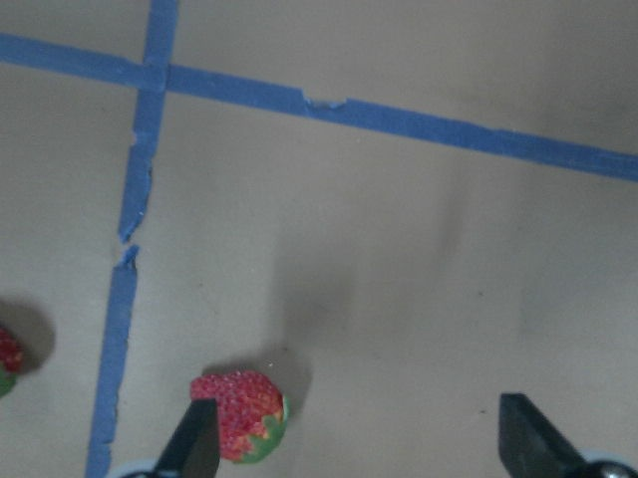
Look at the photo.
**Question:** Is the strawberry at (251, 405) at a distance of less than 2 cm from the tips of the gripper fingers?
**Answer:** No

